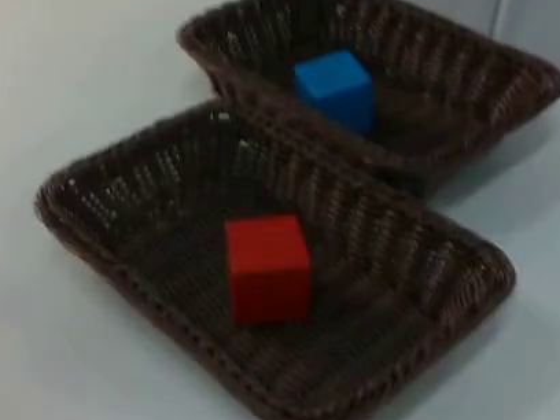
Distance of the spot at pixel (131, 169) from the lens? Answer in meters. Round it.
Answer: 0.62 metres
please estimate depth for the spot at pixel (111, 30)
Answer in meters. Round it.
Answer: 0.89 metres
Which has the larger depth value, the spot at pixel (408, 419) or the spot at pixel (413, 146)?
Answer: the spot at pixel (413, 146)
the depth at the spot at pixel (347, 231)? Answer in meters. Round it.
Answer: 0.59 metres
What's the camera depth reading for the spot at pixel (22, 379)? Answer in meters. Round it.
Answer: 0.52 metres
how far away is the spot at pixel (111, 30) from the spot at pixel (413, 146)
Answer in meters. Round it.
Answer: 0.37 metres
What's the distance from my viewpoint to the spot at pixel (309, 404)? Answer in meters. Round it.
Answer: 0.49 metres
What is the true 3D distance from the spot at pixel (309, 404) to the spot at pixel (22, 379)? Answer in meters. Round it.
Answer: 0.18 metres
